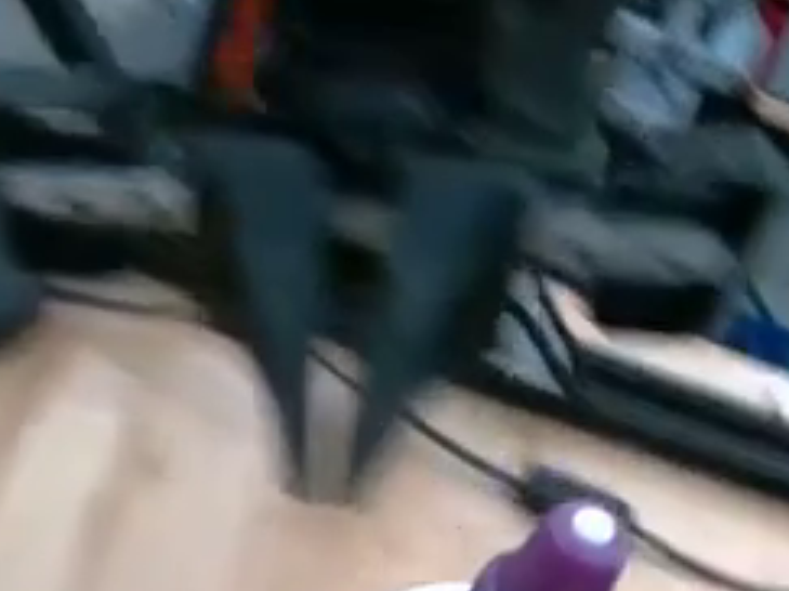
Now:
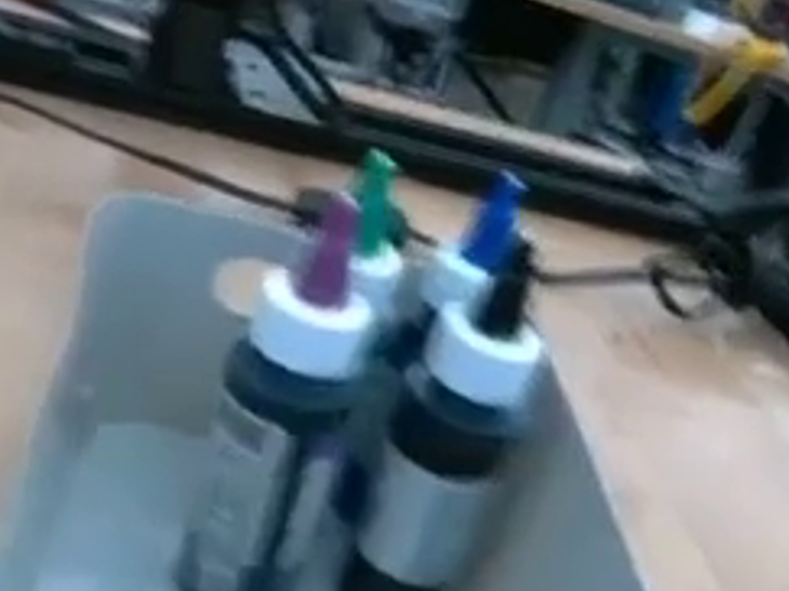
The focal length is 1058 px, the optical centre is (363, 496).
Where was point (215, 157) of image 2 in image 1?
[449, 408]
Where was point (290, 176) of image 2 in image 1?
[522, 441]
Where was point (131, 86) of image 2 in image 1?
[376, 333]
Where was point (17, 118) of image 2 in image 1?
hidden
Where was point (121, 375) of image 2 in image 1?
out of view
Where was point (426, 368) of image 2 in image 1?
out of view
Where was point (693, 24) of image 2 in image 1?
out of view
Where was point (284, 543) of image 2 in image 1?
out of view
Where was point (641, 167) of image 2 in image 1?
out of view
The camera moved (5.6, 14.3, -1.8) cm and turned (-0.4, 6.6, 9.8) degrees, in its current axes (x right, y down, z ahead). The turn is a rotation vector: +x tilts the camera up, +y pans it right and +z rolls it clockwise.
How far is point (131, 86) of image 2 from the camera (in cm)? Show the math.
In image 1: (376, 333)
Lens distortion: small
Corrected for the turn = (376, 333) rotated by (0.4, -6.6, -9.8) degrees = (225, 335)
Disparity in y = 335 - 86 = 249 px
Pixels from centre = 335 - 496 = -161 px
Depth = (focal length * move down - pixels from centre * move ahead) / disparity = (1058 * 14.3 - (-161) * (-1.8)) / 249 = (15129.4 - 289.8) / 249 = 14839.6 / 249 = 59.6 cm
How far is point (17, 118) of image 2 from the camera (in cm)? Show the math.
In image 1: hidden, so can't triangulate
Estimated depth: about 54.8 cm
